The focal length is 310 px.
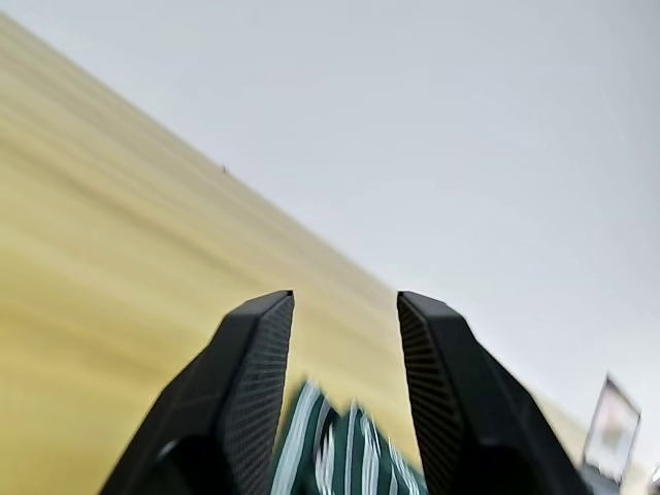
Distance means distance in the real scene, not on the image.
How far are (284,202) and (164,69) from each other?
0.919ft

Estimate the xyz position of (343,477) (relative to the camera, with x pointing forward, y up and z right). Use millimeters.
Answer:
(236, -159, 5)

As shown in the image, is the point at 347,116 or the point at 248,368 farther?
the point at 347,116

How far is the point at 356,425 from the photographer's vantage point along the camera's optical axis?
0.944 feet

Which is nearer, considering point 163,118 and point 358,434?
point 358,434

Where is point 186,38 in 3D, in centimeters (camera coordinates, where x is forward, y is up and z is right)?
(48.4, 35.5, -23.4)

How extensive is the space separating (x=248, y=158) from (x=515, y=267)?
27.14 inches

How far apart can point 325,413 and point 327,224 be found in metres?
0.446

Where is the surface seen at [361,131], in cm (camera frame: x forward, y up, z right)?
(60.2, 26.2, 4.8)

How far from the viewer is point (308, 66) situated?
0.535 meters

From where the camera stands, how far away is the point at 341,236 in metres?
0.682

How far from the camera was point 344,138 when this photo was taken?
1.972 feet

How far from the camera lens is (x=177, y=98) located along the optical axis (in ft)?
1.679

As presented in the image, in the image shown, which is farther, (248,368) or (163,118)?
(163,118)

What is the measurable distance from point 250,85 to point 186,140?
14.5 cm

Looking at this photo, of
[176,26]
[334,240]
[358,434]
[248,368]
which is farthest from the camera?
[334,240]

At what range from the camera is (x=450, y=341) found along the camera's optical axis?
65mm

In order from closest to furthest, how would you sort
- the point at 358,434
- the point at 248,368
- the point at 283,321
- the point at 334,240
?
the point at 248,368 < the point at 283,321 < the point at 358,434 < the point at 334,240

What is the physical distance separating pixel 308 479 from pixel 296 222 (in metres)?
0.488

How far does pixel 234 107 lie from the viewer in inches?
21.15

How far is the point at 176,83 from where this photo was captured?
0.503 m

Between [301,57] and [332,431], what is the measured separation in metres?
0.561

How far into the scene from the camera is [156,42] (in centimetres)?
47.7
